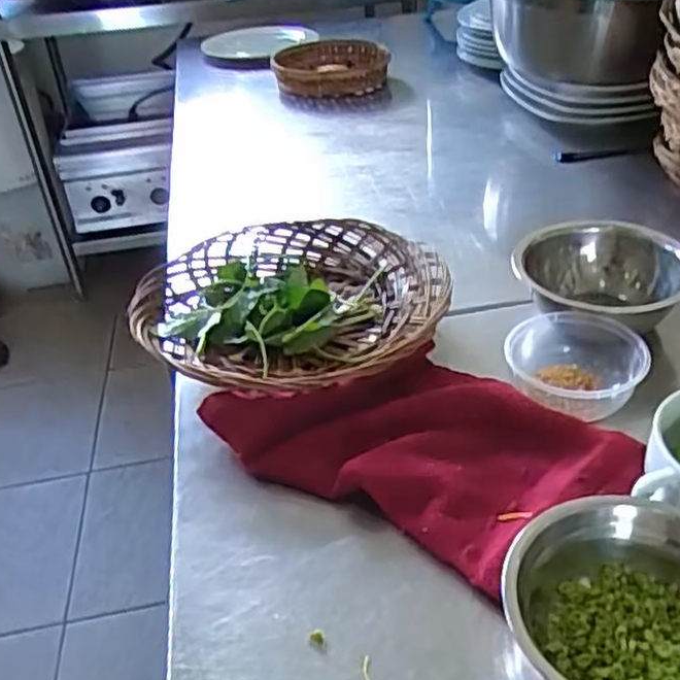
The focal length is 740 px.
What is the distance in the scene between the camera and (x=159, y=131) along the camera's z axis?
6.758 feet

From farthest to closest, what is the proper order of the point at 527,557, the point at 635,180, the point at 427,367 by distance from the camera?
the point at 635,180
the point at 427,367
the point at 527,557

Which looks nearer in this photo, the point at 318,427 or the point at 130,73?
the point at 318,427

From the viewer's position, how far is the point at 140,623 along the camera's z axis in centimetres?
140.5

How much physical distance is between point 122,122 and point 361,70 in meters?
1.233

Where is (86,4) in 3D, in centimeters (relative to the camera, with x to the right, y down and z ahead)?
(-67.1, -88.8, 195.9)

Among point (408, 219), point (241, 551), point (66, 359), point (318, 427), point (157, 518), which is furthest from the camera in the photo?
point (66, 359)

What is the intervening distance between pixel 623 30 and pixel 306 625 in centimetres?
92.0

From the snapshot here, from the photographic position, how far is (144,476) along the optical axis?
1.666 metres

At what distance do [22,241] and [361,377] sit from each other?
209.8 cm

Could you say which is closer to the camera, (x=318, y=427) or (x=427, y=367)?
(x=318, y=427)

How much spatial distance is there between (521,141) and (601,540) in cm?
70.1

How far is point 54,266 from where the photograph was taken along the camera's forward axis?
7.670 feet

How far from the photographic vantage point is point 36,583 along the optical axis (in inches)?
58.83

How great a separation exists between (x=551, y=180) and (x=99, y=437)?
1.264 m

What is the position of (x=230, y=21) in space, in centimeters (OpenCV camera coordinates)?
(-27.1, -79.0, 181.9)

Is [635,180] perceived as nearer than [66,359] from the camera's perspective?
Yes

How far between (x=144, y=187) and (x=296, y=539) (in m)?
1.848

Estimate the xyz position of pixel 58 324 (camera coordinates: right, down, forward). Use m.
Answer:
(-0.802, -0.046, 2.136)

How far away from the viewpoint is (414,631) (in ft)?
1.305

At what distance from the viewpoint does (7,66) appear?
6.725 feet

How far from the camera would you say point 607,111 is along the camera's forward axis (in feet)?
3.211

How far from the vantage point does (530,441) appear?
484 millimetres
